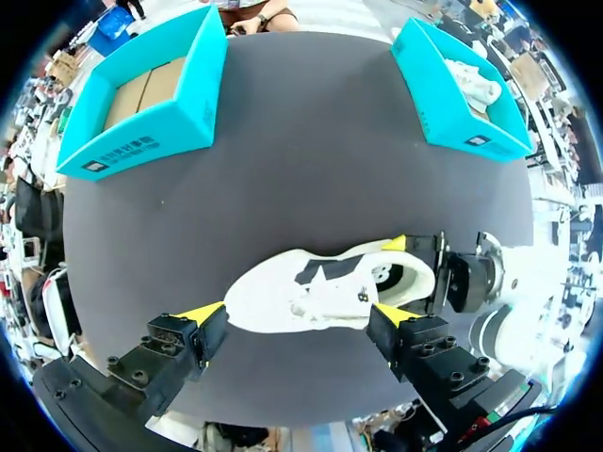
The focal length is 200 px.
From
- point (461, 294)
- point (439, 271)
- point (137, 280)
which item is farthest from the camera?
point (137, 280)

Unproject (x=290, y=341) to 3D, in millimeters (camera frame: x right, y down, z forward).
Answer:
(-16, 192, 309)

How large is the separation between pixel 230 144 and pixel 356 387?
537 millimetres

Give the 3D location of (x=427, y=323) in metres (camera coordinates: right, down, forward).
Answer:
(0.059, 0.043, 0.071)

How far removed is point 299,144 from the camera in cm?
30.6

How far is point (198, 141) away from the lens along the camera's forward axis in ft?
0.89

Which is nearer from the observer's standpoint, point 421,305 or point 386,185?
point 421,305

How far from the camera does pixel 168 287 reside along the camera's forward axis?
0.30 m

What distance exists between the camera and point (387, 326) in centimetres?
8.6

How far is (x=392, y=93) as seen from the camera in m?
0.31

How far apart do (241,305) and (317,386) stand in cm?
25.3

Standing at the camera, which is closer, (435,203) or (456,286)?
(456,286)

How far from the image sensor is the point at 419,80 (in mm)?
268

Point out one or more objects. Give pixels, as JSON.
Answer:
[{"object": "laces", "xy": [306, 298]}]

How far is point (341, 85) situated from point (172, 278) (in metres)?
0.48

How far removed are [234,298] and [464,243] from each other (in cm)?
45.9

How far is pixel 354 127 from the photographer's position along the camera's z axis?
1.018ft

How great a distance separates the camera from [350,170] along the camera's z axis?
0.31 m
